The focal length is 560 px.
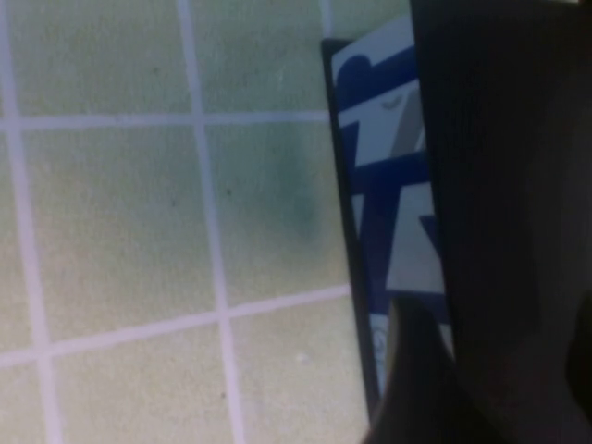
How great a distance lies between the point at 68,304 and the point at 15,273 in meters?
0.012

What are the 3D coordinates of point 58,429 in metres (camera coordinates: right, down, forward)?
(-0.049, 0.041, 0.117)

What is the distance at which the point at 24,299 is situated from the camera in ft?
0.380

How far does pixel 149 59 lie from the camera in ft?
0.432

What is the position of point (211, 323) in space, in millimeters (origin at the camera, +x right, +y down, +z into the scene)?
(-20, 21, 135)

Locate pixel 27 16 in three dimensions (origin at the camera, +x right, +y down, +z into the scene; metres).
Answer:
(-0.057, -0.046, 0.120)

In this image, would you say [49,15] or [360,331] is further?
[360,331]

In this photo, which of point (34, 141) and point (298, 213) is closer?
point (34, 141)

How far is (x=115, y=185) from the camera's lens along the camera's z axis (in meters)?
0.126

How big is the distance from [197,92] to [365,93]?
0.042 meters

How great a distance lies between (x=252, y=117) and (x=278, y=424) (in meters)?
0.078

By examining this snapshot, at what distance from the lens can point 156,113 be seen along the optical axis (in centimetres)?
13.2

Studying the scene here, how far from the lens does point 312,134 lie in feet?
0.497

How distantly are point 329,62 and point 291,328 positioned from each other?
7.4 cm

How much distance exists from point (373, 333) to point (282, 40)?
0.082 meters

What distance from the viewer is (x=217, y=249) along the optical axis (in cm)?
13.7

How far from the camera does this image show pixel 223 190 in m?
0.138

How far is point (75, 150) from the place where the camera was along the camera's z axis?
0.123 metres

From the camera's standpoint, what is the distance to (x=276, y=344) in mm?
142

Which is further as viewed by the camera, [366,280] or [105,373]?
[366,280]
